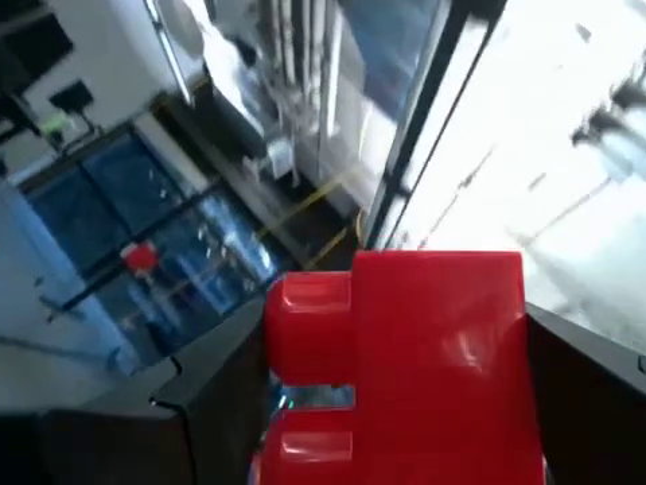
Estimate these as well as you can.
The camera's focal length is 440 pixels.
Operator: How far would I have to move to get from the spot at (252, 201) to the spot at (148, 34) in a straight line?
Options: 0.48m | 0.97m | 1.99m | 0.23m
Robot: 1.99m
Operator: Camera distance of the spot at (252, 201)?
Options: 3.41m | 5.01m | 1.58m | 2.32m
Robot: 5.01m
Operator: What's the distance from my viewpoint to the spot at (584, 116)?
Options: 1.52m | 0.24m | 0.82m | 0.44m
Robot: 1.52m
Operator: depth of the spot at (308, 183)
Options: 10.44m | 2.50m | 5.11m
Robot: 5.11m
